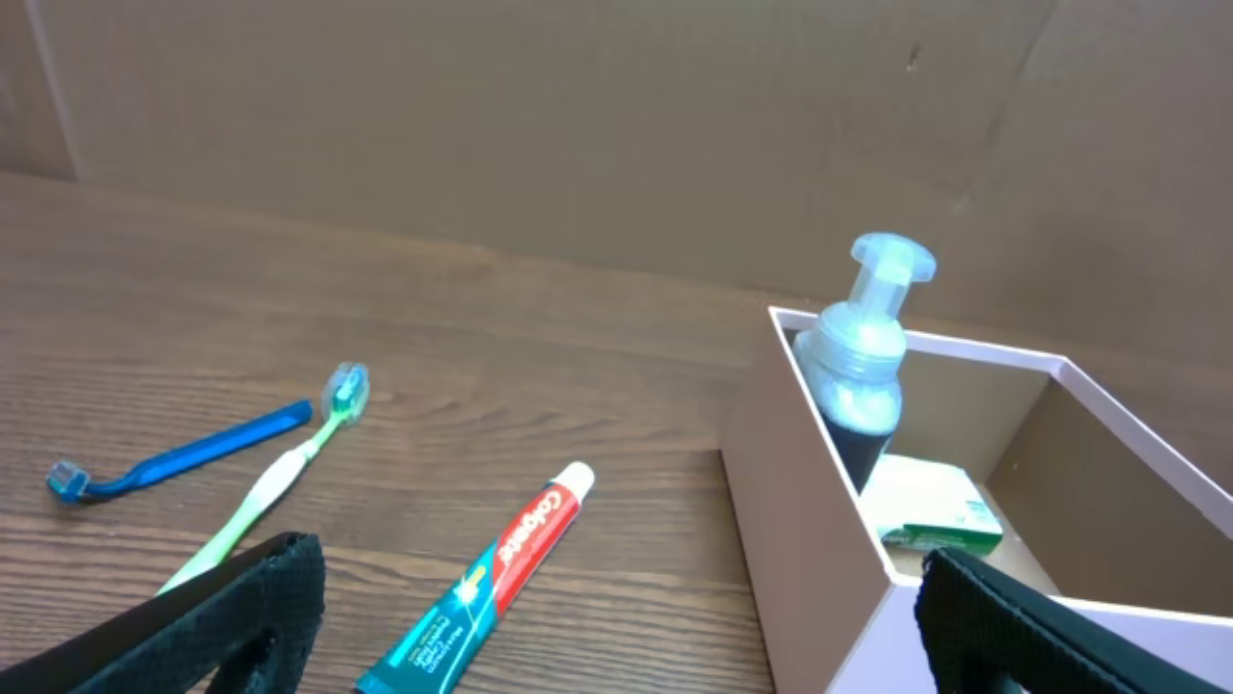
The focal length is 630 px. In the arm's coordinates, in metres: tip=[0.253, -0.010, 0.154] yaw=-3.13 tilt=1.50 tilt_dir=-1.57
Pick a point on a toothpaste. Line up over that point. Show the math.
Toothpaste: pixel (482, 577)
Spot straight below the gripper: below the picture
Offset right in the picture ≈ -0.030 m
Offset up in the picture ≈ 0.117 m
Picture right, in the arm's axes = (cos(yaw), sin(yaw)) = (cos(-3.13), sin(-3.13)) = (-1.000, -0.012)
Picture up, in the arm's axes = (-sin(yaw), cos(yaw)) = (0.012, -1.000)
Move = offset right × picture right + offset up × picture up = -0.030 × (-1.000, -0.012) + 0.117 × (0.012, -1.000) = (0.031, -0.117) m
Goal = tip + move = (0.253, -0.010) + (0.031, -0.117) = (0.284, -0.127) m
Length of the move = √(0.031² + (-0.117)²) = 0.121 m
Lined up before the move (within 0.02 m)? 0.121 ≥ 0.02, so no
